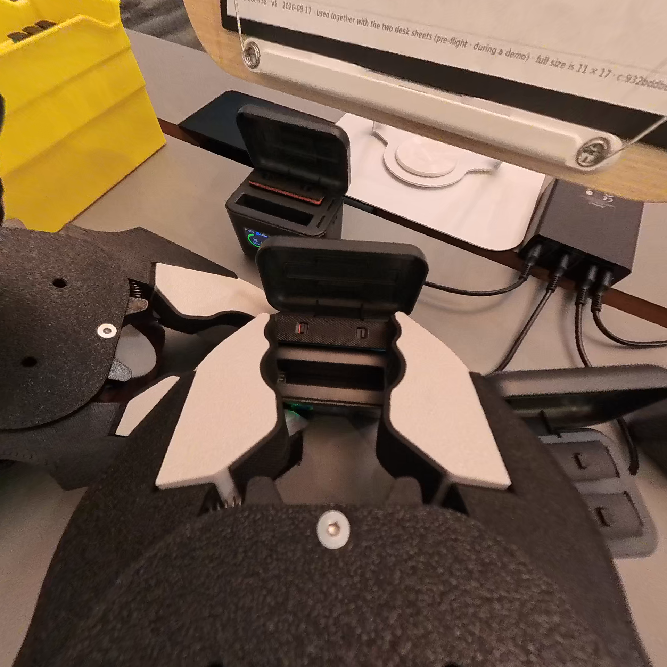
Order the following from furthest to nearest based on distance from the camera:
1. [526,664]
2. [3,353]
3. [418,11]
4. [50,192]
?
[50,192] → [418,11] → [3,353] → [526,664]

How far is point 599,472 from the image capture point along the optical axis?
114 mm

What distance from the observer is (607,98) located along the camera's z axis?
0.126 m

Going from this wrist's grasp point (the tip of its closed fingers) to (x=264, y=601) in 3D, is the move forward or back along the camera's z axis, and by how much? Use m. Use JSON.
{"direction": "back", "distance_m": 0.103}

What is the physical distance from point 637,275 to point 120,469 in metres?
0.352

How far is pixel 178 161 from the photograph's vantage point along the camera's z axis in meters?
0.291

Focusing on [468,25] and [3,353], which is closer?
[3,353]

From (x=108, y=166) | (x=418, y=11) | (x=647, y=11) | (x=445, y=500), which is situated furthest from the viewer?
(x=108, y=166)

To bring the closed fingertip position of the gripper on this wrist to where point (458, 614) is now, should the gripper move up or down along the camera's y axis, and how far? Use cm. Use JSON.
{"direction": "down", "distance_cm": 4.9}

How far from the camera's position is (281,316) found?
5.59 inches

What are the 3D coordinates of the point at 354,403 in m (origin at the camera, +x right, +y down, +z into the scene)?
(0.010, 0.033, 0.130)

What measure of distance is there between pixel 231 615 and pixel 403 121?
0.213 meters

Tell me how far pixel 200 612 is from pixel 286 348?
104 millimetres

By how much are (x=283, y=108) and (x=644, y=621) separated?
19.86 inches

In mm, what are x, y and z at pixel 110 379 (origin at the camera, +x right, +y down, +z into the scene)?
(-86, 18, 108)

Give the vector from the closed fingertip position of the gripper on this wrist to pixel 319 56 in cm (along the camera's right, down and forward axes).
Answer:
(-0.8, -15.1, 1.7)

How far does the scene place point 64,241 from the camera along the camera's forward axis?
10.8 cm

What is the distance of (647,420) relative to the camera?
163 mm

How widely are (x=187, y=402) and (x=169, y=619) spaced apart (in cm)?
4.9

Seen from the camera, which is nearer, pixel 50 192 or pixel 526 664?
pixel 526 664

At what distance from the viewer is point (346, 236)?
24.7 centimetres

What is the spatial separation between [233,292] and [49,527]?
16.1cm

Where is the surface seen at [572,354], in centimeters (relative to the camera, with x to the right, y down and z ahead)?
(17.0, 1.5, 19.9)

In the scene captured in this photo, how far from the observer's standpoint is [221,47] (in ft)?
0.618

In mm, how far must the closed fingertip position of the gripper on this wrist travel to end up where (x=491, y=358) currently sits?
126

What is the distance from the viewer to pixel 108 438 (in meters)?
0.102

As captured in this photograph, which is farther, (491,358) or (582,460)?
(491,358)
